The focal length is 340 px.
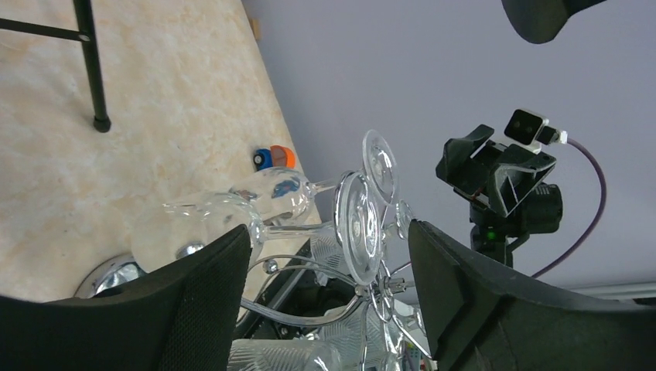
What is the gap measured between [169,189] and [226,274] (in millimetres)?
444

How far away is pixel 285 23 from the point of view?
2.861 feet

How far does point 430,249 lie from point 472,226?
2.720 feet

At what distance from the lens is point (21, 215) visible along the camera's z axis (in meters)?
0.332

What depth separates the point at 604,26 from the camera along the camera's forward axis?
0.654m

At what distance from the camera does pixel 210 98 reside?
627 millimetres

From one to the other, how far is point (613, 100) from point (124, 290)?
89.9cm

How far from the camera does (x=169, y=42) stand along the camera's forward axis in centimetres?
56.7

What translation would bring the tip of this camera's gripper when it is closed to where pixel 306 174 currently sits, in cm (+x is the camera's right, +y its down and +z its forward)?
(-7.9, -5.2, 84.2)

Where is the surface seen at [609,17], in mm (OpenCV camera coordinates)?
(540, -329, 648)

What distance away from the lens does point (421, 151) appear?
2.823ft

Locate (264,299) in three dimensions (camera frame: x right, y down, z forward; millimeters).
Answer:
(-132, 218, 636)

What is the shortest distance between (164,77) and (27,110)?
21.3 centimetres

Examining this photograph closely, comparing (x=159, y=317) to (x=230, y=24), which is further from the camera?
(x=230, y=24)

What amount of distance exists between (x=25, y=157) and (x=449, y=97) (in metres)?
0.772

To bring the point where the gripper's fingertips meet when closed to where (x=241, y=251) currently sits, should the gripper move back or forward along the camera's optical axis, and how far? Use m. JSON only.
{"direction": "back", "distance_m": 0.021}

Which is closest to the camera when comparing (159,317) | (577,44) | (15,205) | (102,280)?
(159,317)

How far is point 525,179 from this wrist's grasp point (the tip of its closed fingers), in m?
0.359

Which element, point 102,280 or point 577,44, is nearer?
point 102,280

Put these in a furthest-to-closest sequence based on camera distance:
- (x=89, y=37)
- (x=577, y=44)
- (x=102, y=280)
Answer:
(x=577, y=44) → (x=102, y=280) → (x=89, y=37)

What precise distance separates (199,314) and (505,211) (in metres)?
0.394

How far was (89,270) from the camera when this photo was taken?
375 millimetres

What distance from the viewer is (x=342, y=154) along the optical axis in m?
0.935

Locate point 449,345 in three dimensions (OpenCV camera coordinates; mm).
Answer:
(35, 48, 100)

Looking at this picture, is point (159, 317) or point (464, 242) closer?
point (159, 317)

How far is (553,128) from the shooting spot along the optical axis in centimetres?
44.7

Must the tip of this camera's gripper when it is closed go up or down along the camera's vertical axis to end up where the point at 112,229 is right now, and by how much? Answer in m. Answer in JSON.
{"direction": "down", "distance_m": 0.036}
